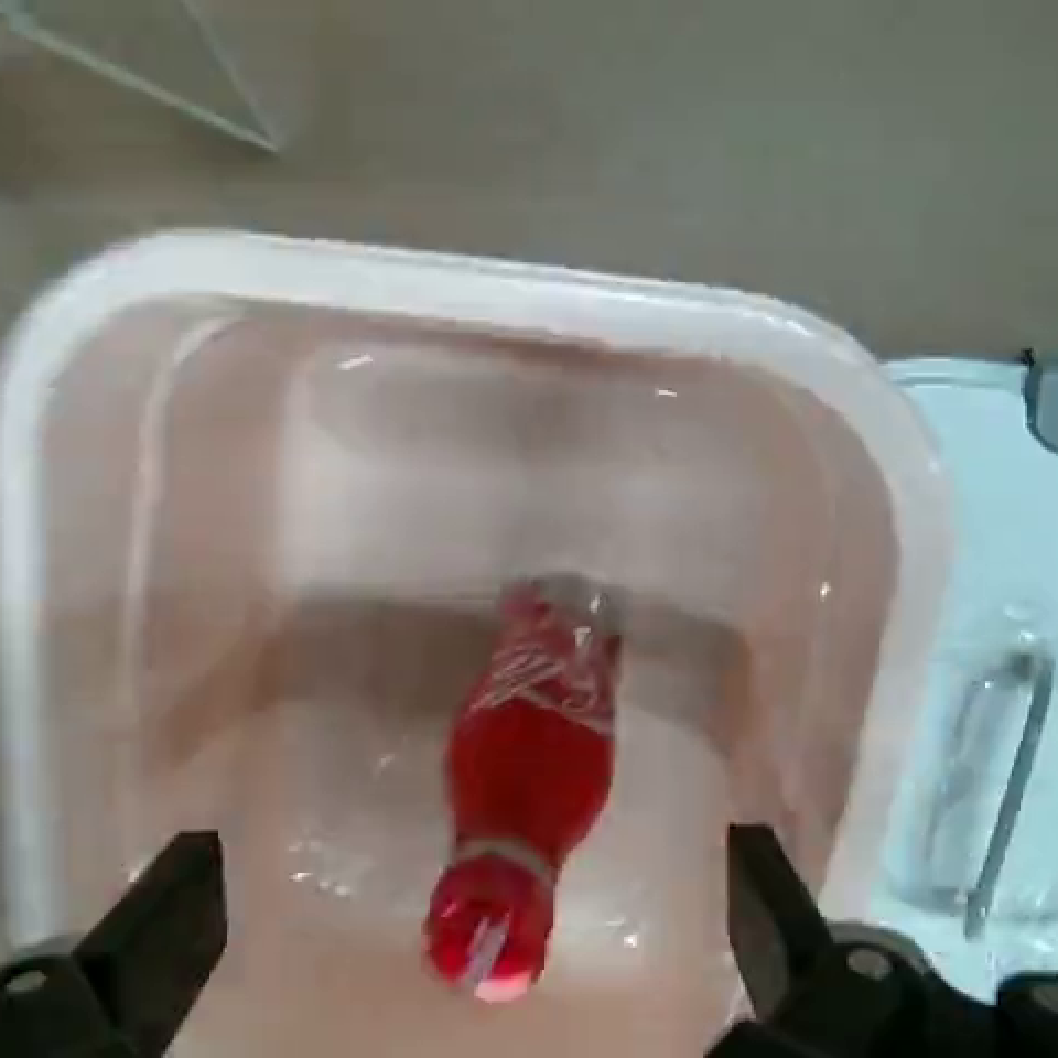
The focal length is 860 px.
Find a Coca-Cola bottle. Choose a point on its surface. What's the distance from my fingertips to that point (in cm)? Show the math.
Where the fingertips would meet: pixel (482, 831), depth ≈ 15.6 cm
Coca-Cola bottle: pixel (530, 765), depth ≈ 23.8 cm
Forward = object depth - fingertip depth = 23.8 - 15.6 = 8.2 cm
Right of the fingertips ≈ 0.9 cm
Down from the fingertips ≈ 1.0 cm
Total distance = √(forward² + right² + down²) = √(8.2² + 0.9² + 1.0²) = 8.3 cm
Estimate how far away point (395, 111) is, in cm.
31.6
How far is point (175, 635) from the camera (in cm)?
29.4
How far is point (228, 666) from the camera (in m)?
0.334
